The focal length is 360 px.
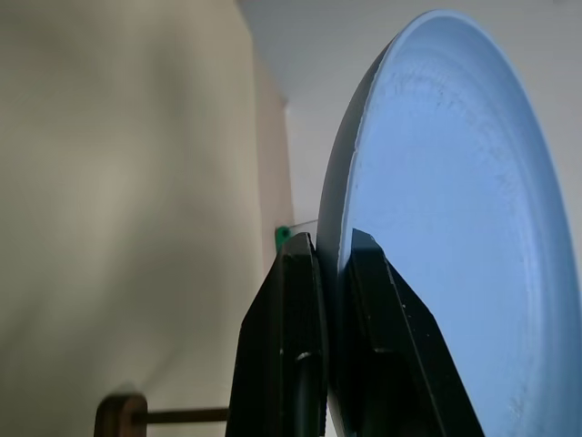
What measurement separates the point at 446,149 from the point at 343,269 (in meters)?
0.109

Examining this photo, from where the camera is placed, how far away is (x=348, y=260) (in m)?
0.075

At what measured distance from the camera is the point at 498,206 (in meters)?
0.187

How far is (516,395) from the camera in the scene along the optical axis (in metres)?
0.169

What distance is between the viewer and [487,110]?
6.80 inches

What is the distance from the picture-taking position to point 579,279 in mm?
188

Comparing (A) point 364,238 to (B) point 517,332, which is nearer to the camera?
(A) point 364,238

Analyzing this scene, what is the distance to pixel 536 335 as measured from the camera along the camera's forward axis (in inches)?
7.40

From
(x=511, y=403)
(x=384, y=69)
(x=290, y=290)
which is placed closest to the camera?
(x=290, y=290)

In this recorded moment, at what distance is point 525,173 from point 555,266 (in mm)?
54

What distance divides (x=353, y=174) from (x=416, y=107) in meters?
0.081

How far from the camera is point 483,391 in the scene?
156 mm

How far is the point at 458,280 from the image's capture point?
0.157 meters

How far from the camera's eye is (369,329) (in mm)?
62

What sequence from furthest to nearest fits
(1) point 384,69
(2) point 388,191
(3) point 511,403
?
1. (3) point 511,403
2. (2) point 388,191
3. (1) point 384,69

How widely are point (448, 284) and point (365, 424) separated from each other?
103mm

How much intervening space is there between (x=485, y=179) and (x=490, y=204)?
13 mm

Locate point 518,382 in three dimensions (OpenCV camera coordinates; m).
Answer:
(0.114, 0.081, 0.173)

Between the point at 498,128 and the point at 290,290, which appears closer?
the point at 290,290

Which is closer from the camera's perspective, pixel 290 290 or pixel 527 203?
pixel 290 290

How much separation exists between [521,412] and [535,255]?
0.084 m

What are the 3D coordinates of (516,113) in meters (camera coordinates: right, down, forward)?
(0.117, -0.053, 0.181)

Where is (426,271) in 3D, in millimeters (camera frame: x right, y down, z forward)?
(54, 21, 139)
